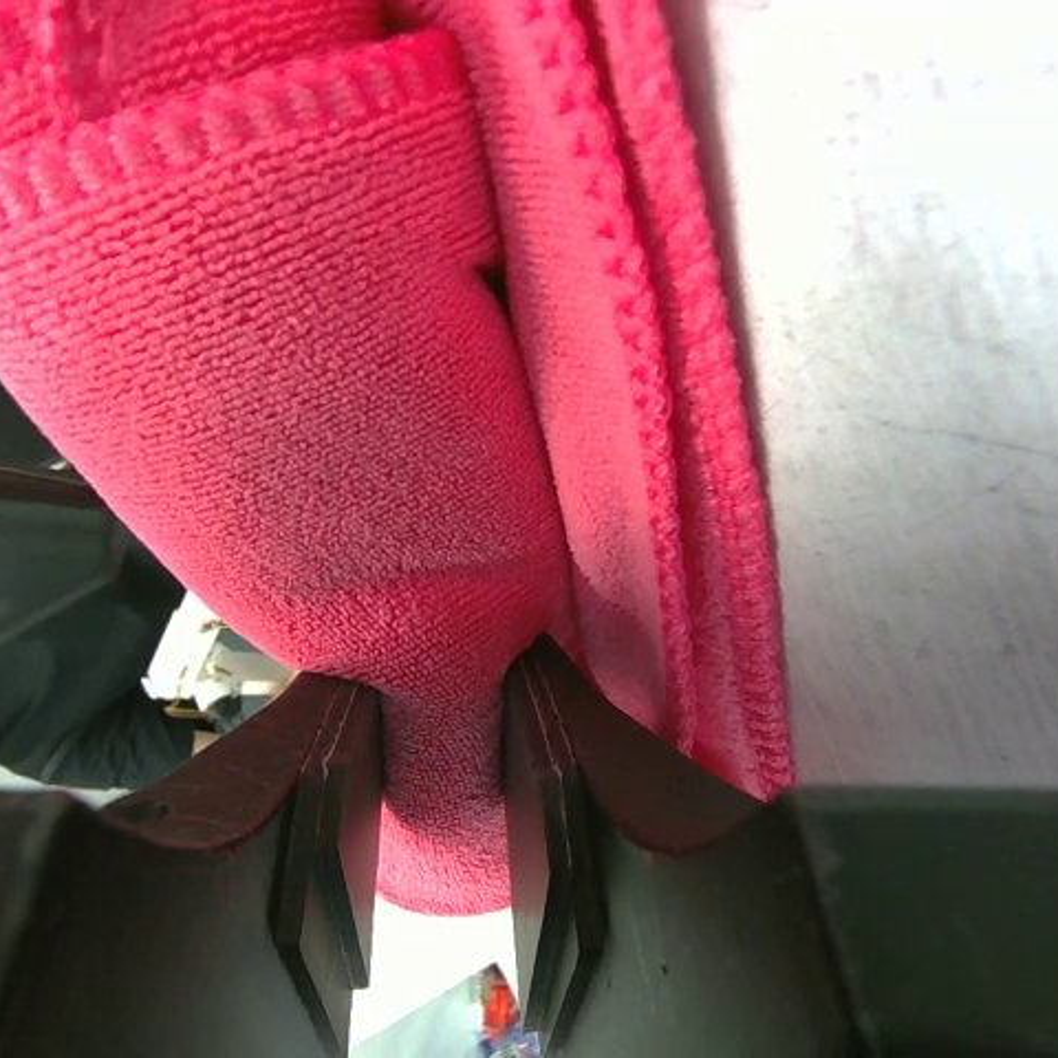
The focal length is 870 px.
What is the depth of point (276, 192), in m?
0.079
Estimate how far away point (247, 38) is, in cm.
7.7
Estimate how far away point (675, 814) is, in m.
0.070
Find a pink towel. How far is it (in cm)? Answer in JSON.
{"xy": [217, 225], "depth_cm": 7.9}
